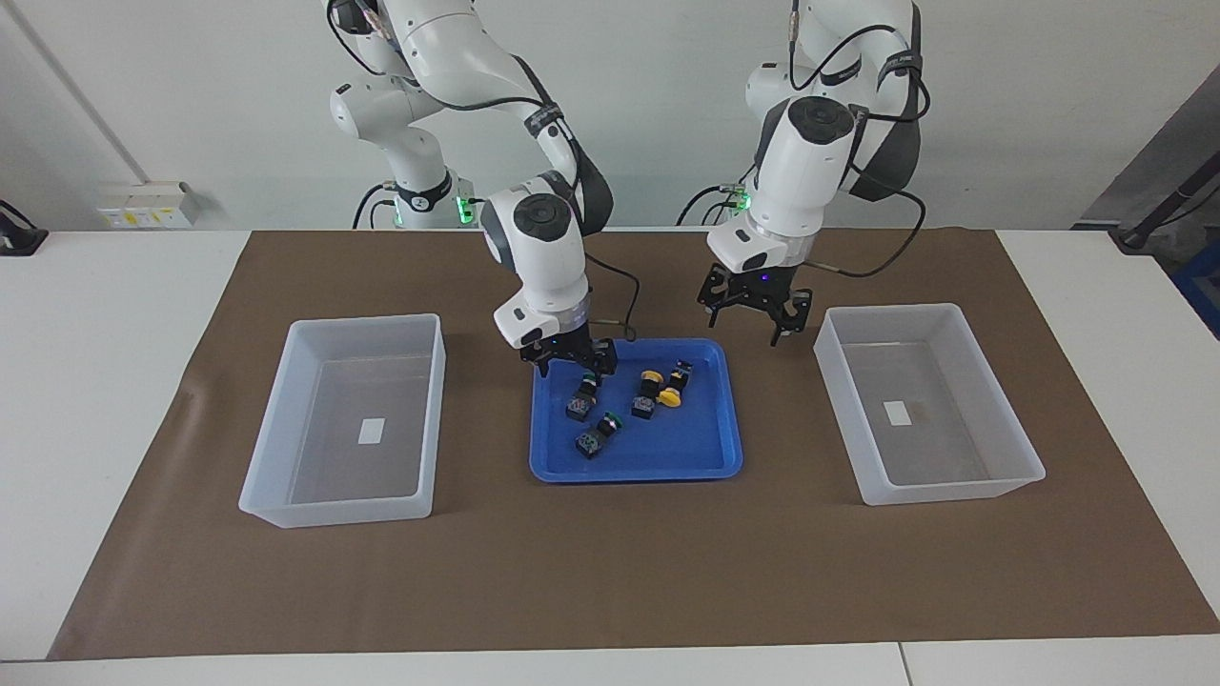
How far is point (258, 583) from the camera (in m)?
0.82
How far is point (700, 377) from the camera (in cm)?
103.1
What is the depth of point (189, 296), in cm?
111.0
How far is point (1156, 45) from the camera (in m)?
1.62
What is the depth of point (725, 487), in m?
0.92
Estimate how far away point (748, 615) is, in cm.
80.7
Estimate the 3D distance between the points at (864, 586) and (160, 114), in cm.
209.7
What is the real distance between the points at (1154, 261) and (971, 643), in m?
0.98
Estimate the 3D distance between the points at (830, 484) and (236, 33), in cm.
173.7
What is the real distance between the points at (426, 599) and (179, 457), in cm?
47.1
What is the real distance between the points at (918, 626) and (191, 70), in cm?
204.7
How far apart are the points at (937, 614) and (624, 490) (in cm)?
46.7
